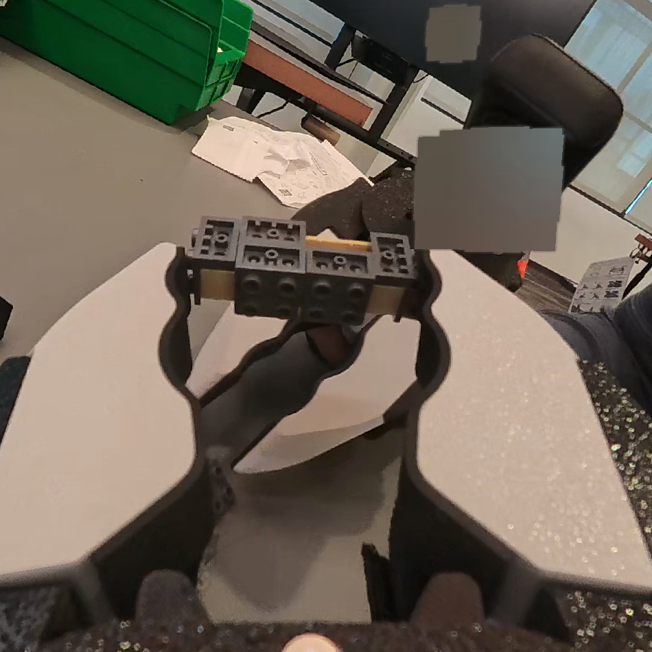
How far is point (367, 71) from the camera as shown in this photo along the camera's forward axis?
11.978 feet

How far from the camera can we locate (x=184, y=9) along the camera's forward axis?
471 millimetres

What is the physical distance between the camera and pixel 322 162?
63.2 cm

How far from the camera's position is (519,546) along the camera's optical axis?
67 mm

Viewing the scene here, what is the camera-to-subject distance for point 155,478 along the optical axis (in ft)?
0.24

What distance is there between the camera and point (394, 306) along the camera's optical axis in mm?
134

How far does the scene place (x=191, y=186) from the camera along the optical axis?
42.8 centimetres

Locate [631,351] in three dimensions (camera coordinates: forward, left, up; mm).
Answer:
(428, -228, -17)

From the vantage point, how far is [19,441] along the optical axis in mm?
76

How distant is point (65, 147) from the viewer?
1.207 feet
